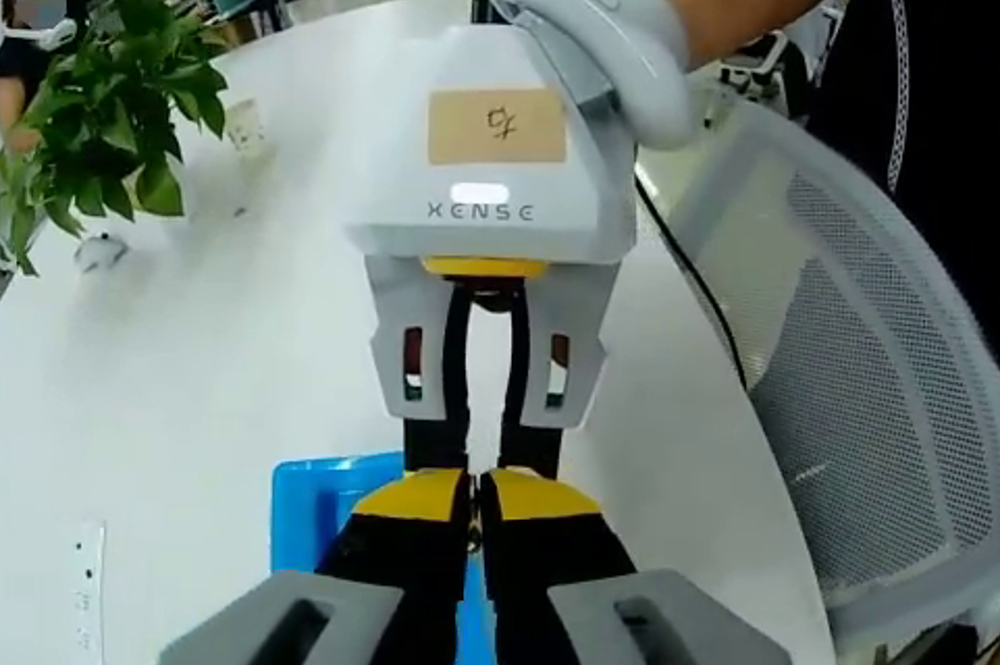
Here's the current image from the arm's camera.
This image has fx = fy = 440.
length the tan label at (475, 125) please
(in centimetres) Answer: Approximately 2.6 cm.
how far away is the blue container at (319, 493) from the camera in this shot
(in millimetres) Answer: Approximately 268 mm.
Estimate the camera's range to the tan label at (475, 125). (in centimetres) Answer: Approximately 8.0 cm.
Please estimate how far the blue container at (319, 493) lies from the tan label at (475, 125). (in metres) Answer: Approximately 0.284 m.
